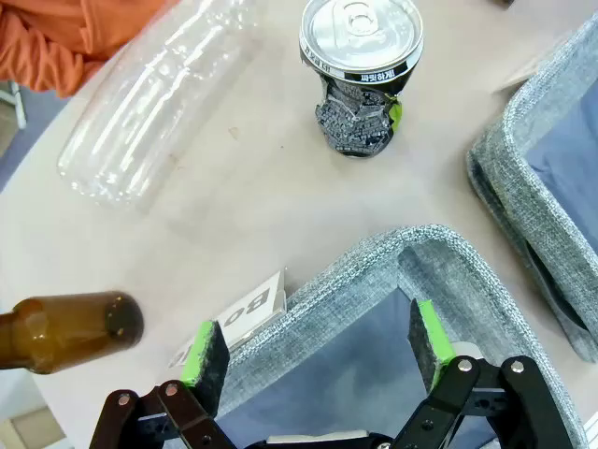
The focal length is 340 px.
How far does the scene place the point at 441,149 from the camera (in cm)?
24.1

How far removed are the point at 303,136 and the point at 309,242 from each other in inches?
3.30

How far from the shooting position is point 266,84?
27.1 cm

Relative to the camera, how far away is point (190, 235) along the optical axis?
10.54 inches

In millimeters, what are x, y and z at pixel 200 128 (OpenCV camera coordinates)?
(-85, -87, 277)

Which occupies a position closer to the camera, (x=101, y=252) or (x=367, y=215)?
(x=367, y=215)

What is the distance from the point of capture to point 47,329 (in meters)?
0.164

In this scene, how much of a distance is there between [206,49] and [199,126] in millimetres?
70

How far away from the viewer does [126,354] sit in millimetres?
269

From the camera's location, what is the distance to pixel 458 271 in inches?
6.85

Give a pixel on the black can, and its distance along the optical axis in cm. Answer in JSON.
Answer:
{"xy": [360, 75], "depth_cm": 13.2}

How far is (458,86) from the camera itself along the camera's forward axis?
243 mm

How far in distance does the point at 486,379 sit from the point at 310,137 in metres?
0.215

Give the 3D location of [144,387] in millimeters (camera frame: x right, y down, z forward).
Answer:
(-141, 144, 264)

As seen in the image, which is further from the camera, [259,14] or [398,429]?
[259,14]

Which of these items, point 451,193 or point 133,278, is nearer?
point 451,193

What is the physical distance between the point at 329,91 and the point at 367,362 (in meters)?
0.186

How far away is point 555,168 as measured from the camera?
21.7 centimetres
